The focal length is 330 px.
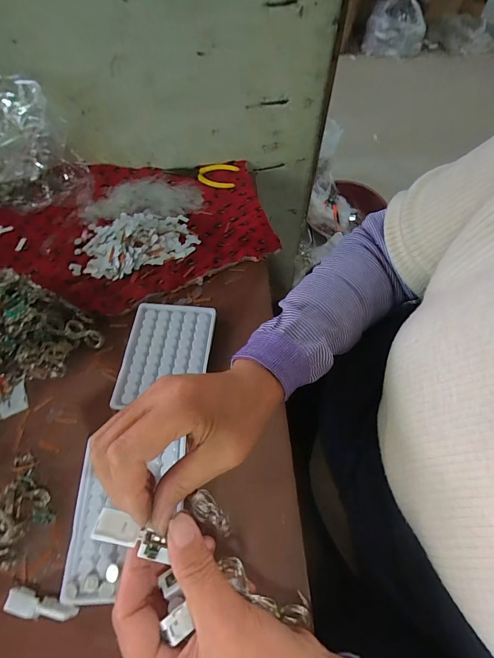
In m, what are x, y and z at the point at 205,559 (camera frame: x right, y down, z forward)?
(-0.025, 0.137, 0.194)

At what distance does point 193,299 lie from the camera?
42.0 cm

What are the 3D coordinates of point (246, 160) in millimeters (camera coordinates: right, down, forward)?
(0, -286, 551)

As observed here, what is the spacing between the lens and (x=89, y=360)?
0.375 meters

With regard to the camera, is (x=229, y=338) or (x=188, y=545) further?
(x=229, y=338)

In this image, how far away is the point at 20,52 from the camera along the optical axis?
1.329 feet

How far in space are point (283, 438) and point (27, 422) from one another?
0.888ft

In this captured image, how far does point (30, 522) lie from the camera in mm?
300

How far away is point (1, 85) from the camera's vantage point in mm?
428

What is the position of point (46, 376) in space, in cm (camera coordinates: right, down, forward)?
(-22.4, 5.3, 36.3)

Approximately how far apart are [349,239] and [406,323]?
11.4cm

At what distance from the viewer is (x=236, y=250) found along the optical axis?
0.454m

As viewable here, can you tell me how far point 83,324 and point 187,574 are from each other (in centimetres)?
29.6

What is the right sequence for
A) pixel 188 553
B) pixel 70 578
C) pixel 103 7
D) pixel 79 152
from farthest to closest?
pixel 79 152
pixel 103 7
pixel 70 578
pixel 188 553

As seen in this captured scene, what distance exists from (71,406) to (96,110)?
424mm

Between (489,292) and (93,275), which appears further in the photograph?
(93,275)

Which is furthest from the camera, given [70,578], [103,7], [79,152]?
[79,152]

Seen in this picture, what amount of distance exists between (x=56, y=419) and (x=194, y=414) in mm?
232

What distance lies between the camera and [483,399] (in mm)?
205

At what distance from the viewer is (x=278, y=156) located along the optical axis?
21.75 inches

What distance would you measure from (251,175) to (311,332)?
0.375 meters

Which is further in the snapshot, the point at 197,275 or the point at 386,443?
the point at 197,275

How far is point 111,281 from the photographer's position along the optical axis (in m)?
0.425
